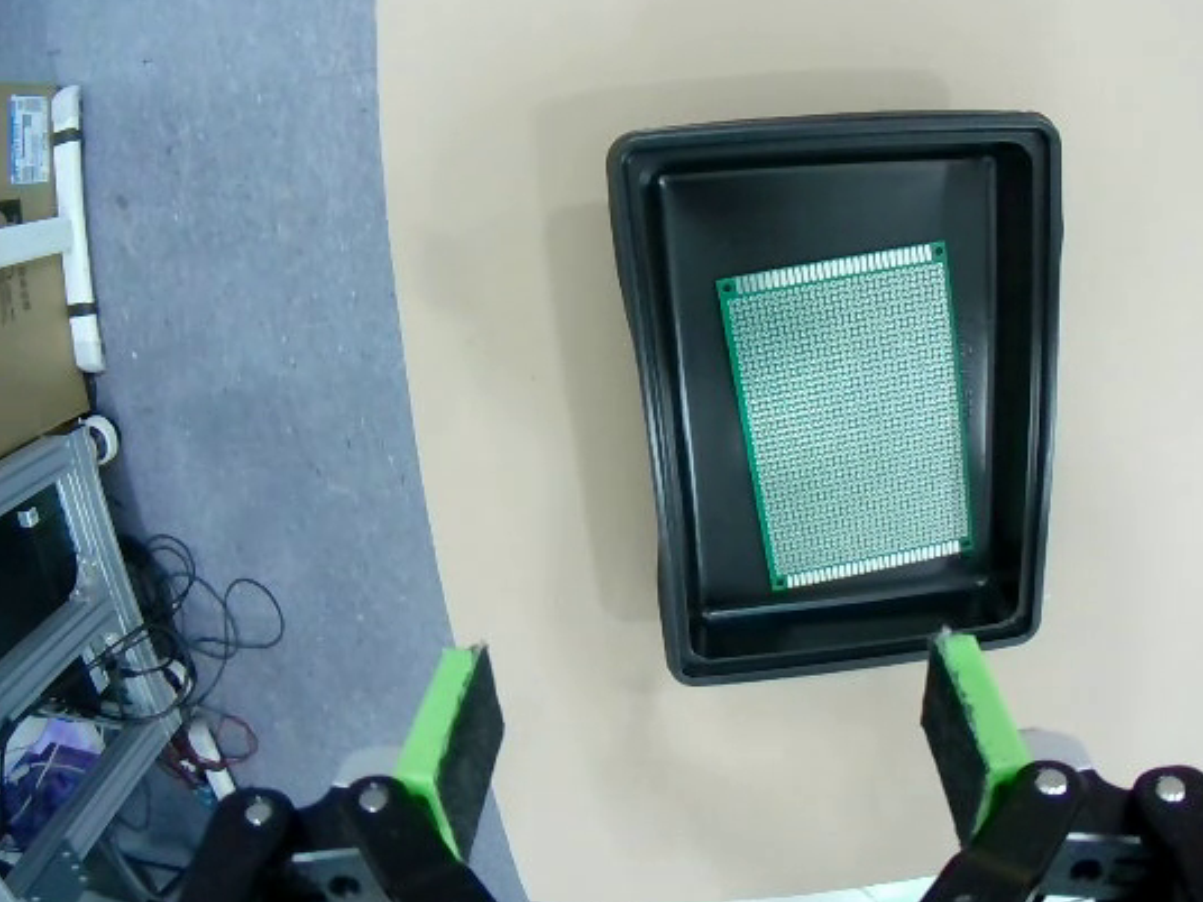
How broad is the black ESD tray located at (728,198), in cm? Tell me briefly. The real width of the black ESD tray located at (728,198) is roughly 13.2 centimeters.
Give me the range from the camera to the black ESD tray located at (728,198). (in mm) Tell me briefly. The black ESD tray located at (728,198) sits 257 millimeters from the camera.
